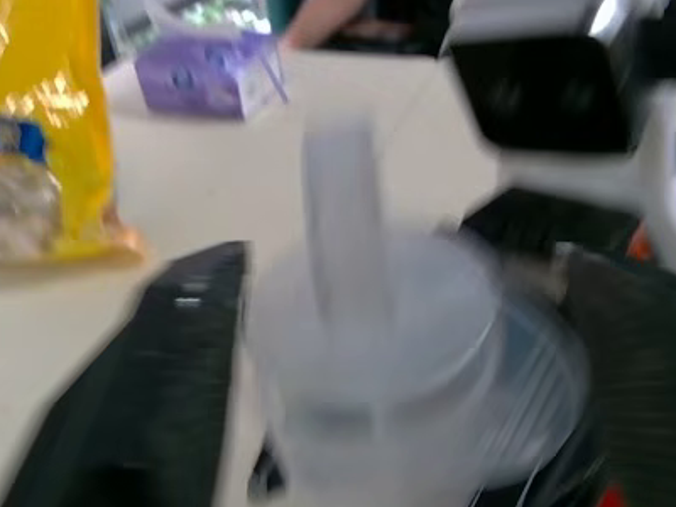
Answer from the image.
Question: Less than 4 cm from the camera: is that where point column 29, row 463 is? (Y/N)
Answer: N.

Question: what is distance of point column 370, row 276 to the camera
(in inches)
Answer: About 3.9 in.

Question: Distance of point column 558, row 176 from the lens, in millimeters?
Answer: About 176 mm.

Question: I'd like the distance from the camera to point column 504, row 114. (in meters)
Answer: About 0.165 m.

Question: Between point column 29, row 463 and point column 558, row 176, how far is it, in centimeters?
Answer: About 14.7 cm.

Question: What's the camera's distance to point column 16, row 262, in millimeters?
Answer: About 470 mm.

